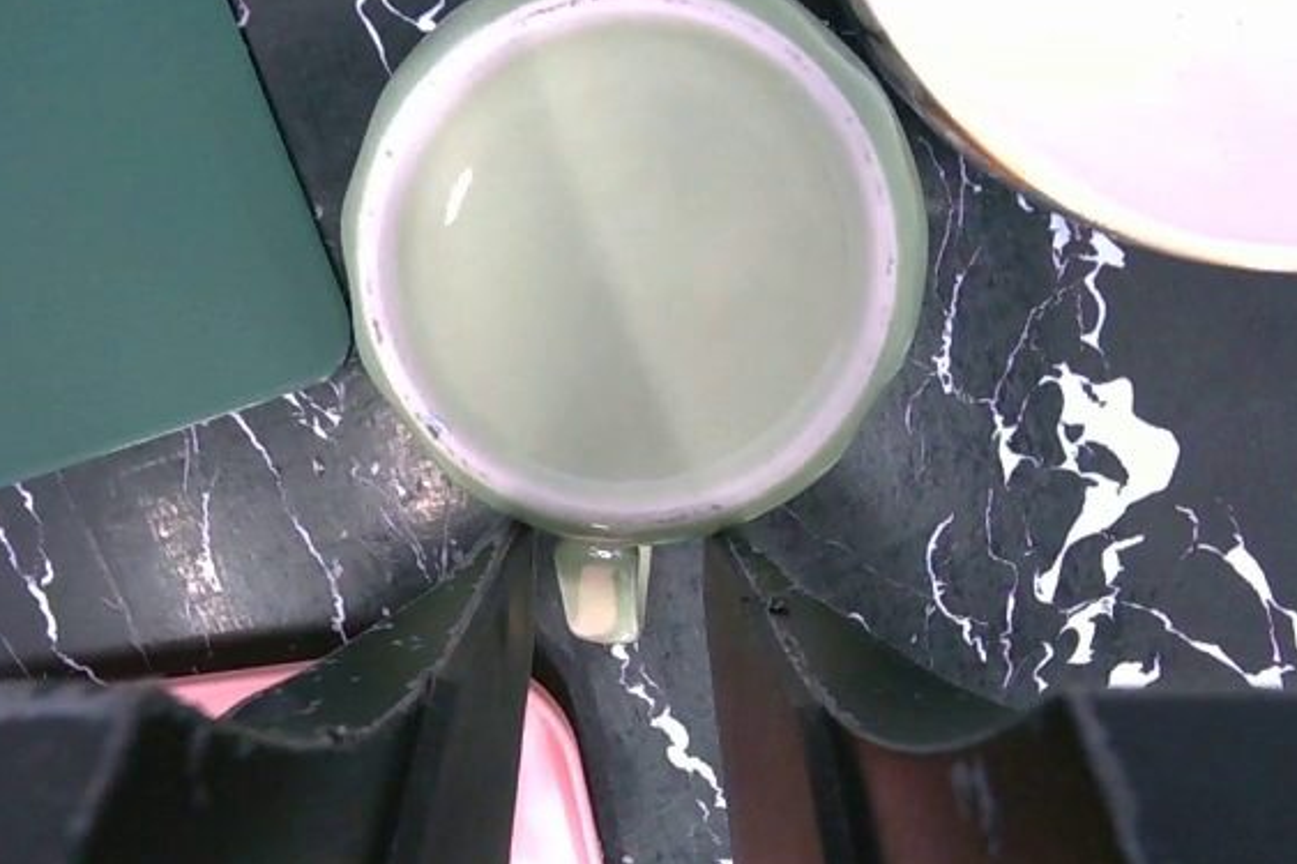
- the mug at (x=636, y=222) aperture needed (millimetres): 76
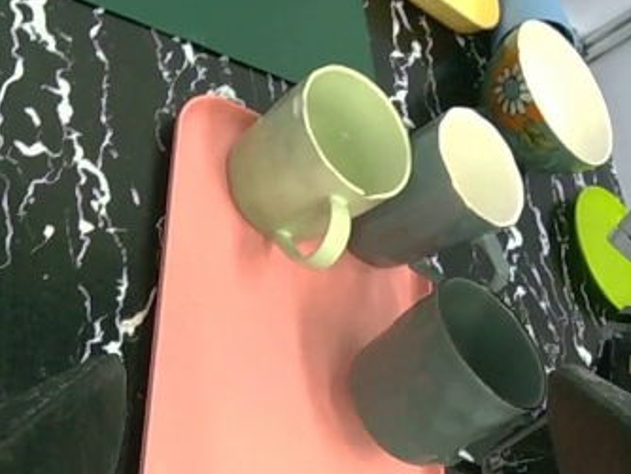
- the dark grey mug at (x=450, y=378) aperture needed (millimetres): 112
